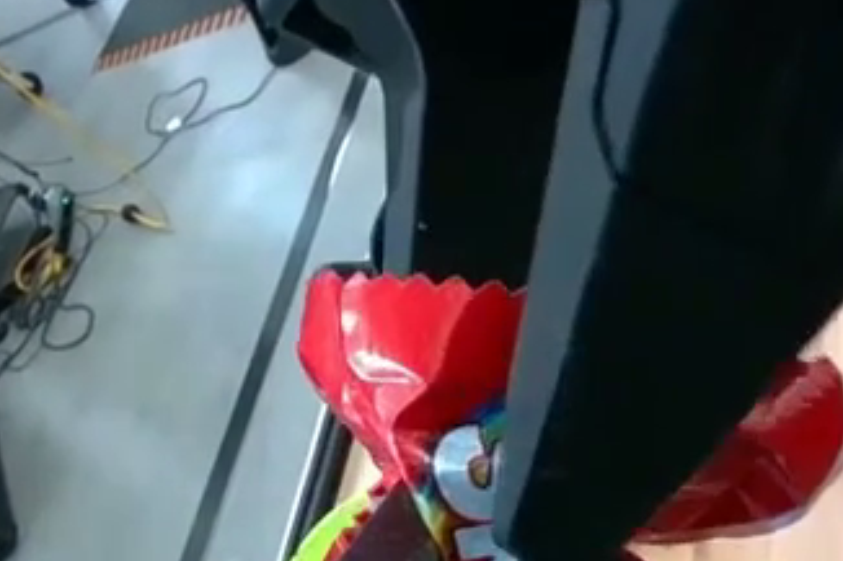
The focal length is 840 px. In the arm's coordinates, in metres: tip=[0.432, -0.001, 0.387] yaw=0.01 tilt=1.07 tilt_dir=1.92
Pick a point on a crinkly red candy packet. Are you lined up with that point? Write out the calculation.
Crinkly red candy packet: at (409, 337)
Spot straight below the gripper: (467, 525)
Offset right in the picture ≈ 0.006 m (measured parallel to the ground, though from here the point appears left of the landing spot)
Offset up in the picture ≈ 0.013 m
Picture right, in the arm's axes = (cos(yaw), sin(yaw)) = (cos(0.01), sin(0.01)) = (1.000, 0.010)
Picture up, in the arm's axes = (-sin(yaw), cos(yaw)) = (-0.010, 1.000)
Move = offset right * picture right + offset up * picture up = 0.006 * (1.000, 0.010) + 0.013 * (-0.010, 1.000) = (0.006, 0.013) m
Goal = tip + move = (0.432, -0.001) + (0.006, 0.013) = (0.438, 0.012) m
Length of the move = sqrt(0.006^2 + 0.013^2) = 0.014 m
Lined up (within 0.02 m)? 0.014 < 0.02, so yes
